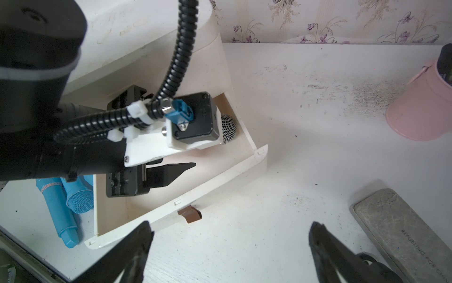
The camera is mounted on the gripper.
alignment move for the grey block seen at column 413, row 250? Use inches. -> right 10.3 / down 5.5
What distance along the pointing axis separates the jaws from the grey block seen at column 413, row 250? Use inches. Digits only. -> 2.9
